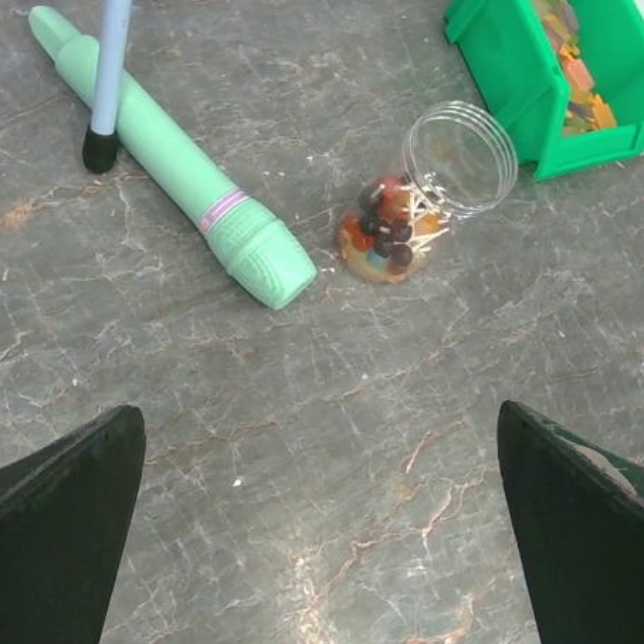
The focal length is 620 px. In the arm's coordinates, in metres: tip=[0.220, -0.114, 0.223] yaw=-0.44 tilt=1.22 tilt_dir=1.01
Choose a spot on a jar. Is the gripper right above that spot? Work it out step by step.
Jar: pixel (447, 178)
Where the gripper would land: (198, 489)
Gap right in the image ≈ 0.105 m
Gap up in the image ≈ 0.152 m
Image right, in the arm's axes = (cos(yaw), sin(yaw)) = (cos(-0.44), sin(-0.44)) = (0.905, -0.426)
Image up, in the arm's axes = (-sin(yaw), cos(yaw)) = (0.426, 0.905)
Move = gap right * image right + gap up * image up = 0.105 * (0.905, -0.426) + 0.152 * (0.426, 0.905) = (0.160, 0.093) m
New position = tip + move = (0.220, -0.114) + (0.160, 0.093) = (0.380, -0.021) m
Distance to move = sqrt(0.160^2 + 0.093^2) = 0.185 m
Lined up (within 0.02 m)? 0.185 >= 0.02, so no
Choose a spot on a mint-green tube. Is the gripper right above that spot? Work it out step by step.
Mint-green tube: pixel (264, 258)
Where the gripper would land: (198, 489)
Gap right in the image ≈ 0.024 m
Gap up in the image ≈ 0.125 m
Image right, in the arm's axes = (cos(yaw), sin(yaw)) = (cos(-0.44), sin(-0.44)) = (0.905, -0.426)
Image up, in the arm's axes = (-sin(yaw), cos(yaw)) = (0.426, 0.905)
Move = gap right * image right + gap up * image up = 0.024 * (0.905, -0.426) + 0.125 * (0.426, 0.905) = (0.075, 0.103) m
New position = tip + move = (0.220, -0.114) + (0.075, 0.103) = (0.295, -0.011) m
Distance to move = sqrt(0.075^2 + 0.103^2) = 0.127 m
Lined up (within 0.02 m)? 0.127 >= 0.02, so no
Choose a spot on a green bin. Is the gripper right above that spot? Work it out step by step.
Green bin: pixel (509, 39)
Where the gripper would land: (198, 489)
Gap right in the image ≈ 0.200 m
Gap up in the image ≈ 0.323 m
Image right, in the arm's axes = (cos(yaw), sin(yaw)) = (cos(-0.44), sin(-0.44)) = (0.905, -0.426)
Image up, in the arm's axes = (-sin(yaw), cos(yaw)) = (0.426, 0.905)
Move = gap right * image right + gap up * image up = 0.200 * (0.905, -0.426) + 0.323 * (0.426, 0.905) = (0.319, 0.207) m
New position = tip + move = (0.220, -0.114) + (0.319, 0.207) = (0.539, 0.093) m
Distance to move = sqrt(0.319^2 + 0.207^2) = 0.380 m
Lined up (within 0.02 m)? 0.380 >= 0.02, so no
